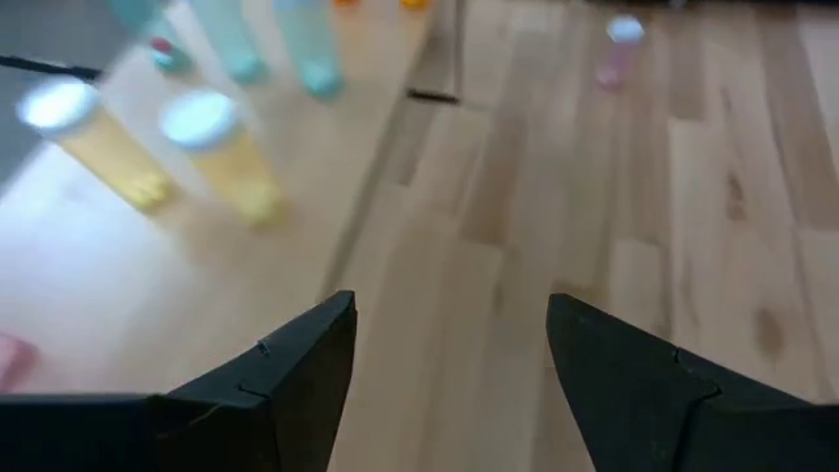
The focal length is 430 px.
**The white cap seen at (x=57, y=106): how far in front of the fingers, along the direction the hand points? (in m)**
0.078 metres.

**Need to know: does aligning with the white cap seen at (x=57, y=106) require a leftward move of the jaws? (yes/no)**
Yes.

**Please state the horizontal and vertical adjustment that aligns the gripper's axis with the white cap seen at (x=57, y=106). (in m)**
0.156 metres left, 0.048 metres up.

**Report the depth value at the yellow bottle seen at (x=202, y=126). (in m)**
0.153 metres.

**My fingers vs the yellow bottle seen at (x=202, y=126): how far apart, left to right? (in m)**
0.090 metres left.

